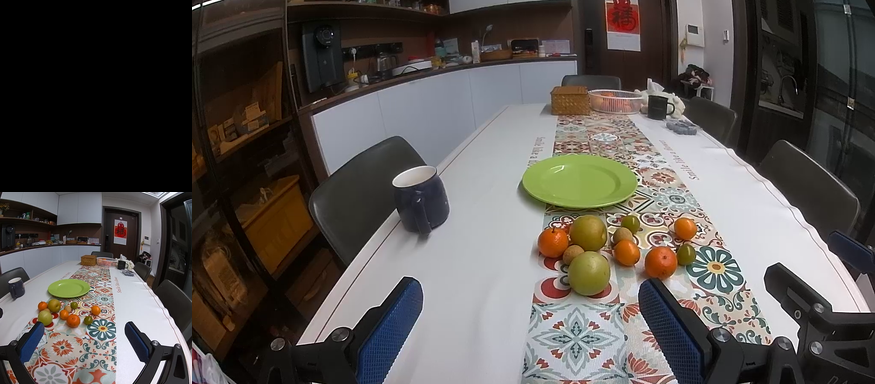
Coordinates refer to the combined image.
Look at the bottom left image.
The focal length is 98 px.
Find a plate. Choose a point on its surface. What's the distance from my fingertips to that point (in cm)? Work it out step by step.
Where the fingertips would meet: at (85, 319), depth: about 12.9 cm
Plate: at (69, 288), depth: about 53.0 cm
Ahead = object depth - fingertip depth = 53.0 - 12.9 = 40.1 cm
Right of the fingertips: about -8.5 cm
Down from the fingertips: about -6.2 cm
Straight-line distance = sqrt(ahead^2 + right^2 + down^2) = sqrt(40.1^2 + (-8.5)^2 + (-6.2)^2) = 41.5 cm
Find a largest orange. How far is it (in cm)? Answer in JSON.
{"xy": [73, 320], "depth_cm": 28.0}
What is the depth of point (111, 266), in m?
1.07
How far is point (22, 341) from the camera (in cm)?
6.5
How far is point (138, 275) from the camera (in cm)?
88.8
